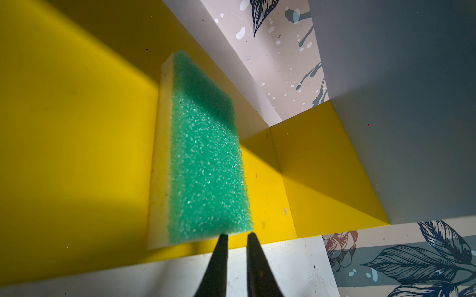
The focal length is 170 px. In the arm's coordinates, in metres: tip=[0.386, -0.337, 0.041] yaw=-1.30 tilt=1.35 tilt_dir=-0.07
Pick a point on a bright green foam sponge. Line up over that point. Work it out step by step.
Bright green foam sponge: at (199, 206)
Where the gripper would land: (202, 247)
Error right in the picture ~ -0.026 m
Error up in the picture ~ 0.010 m
Picture right, in the arm's axes = (cos(yaw), sin(yaw)) = (cos(-1.30), sin(-1.30)) = (0.267, -0.964)
Picture up, in the arm's axes = (-sin(yaw), cos(yaw)) = (0.964, 0.267)
Move = error right * picture right + error up * picture up = -0.026 * (0.267, -0.964) + 0.010 * (0.964, 0.267) = (0.003, 0.028) m
Target = tip + move = (0.386, -0.337) + (0.003, 0.028) = (0.389, -0.309) m
Distance to move = sqrt(0.003**2 + 0.028**2) = 0.028 m
Lined up before moving (within 0.02 m)? 0.028 >= 0.02, so no
